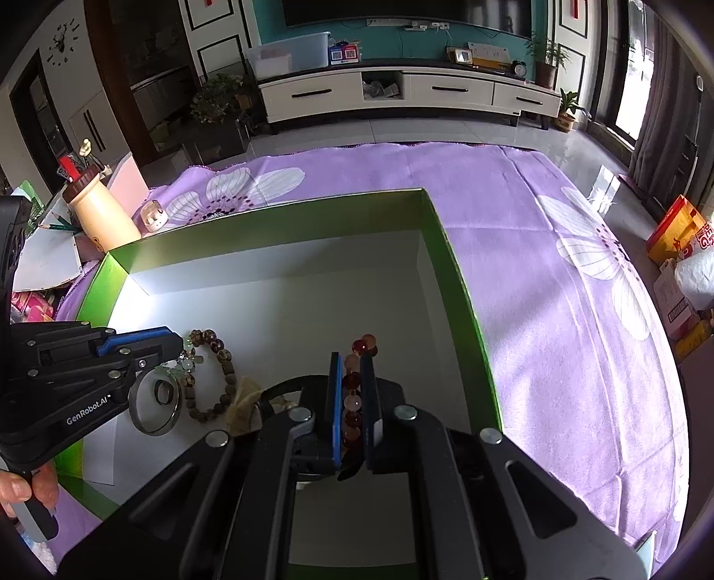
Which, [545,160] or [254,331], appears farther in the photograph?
[545,160]

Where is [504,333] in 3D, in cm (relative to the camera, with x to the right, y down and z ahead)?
(11.0, 3.1, 17.7)

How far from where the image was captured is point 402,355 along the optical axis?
17.8 centimetres

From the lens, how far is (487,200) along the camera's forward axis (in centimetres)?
26.8

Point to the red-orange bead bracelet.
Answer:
[353, 402]

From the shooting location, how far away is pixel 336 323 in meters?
0.197

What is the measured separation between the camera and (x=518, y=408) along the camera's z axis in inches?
5.69

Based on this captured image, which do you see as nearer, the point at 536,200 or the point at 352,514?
the point at 352,514

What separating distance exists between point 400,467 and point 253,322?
0.168m

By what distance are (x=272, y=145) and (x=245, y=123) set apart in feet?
0.821

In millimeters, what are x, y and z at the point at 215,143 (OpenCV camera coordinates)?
(-819, -883, 1328)

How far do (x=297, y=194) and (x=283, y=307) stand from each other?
15.9cm

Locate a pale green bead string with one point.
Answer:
(181, 364)

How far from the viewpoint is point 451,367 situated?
143 millimetres

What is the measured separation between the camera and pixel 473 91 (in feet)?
4.126

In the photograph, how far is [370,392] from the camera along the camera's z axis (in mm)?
87

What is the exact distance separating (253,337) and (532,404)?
20.6 centimetres

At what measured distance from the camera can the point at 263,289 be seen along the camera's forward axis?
22.1 cm

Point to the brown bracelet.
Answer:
(223, 379)
